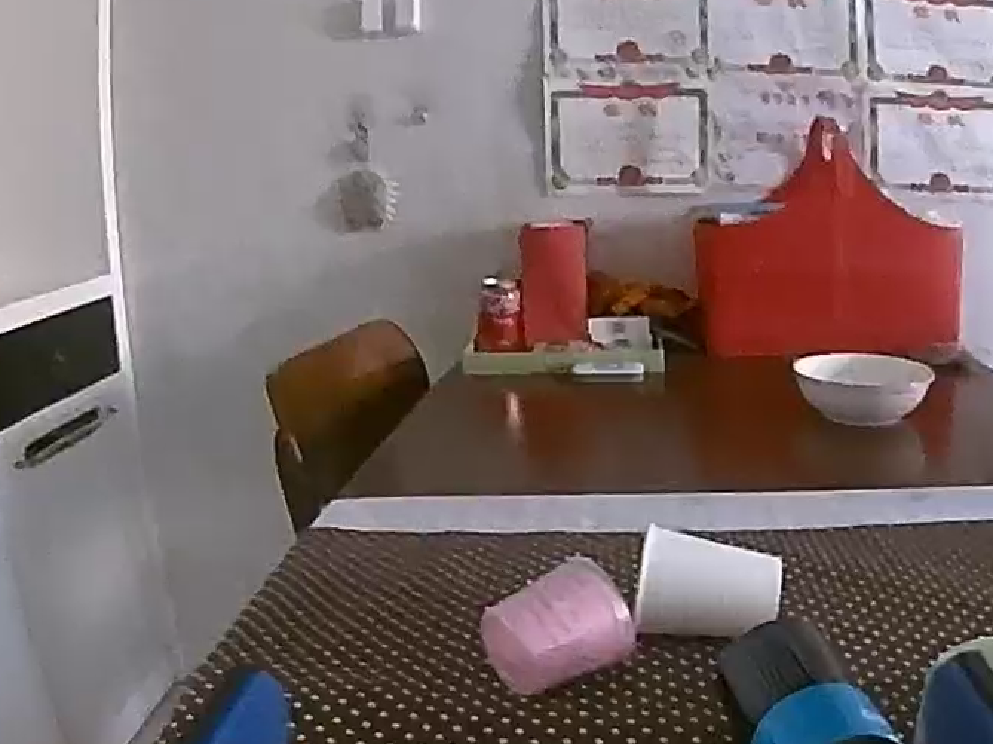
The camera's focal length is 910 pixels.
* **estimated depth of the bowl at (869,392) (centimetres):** 101.1
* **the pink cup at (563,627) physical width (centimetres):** 8.5
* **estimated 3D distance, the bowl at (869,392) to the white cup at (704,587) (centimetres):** 53.0
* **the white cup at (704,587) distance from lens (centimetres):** 56.1
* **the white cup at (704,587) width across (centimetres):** 6.1
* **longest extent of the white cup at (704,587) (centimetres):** 9.1
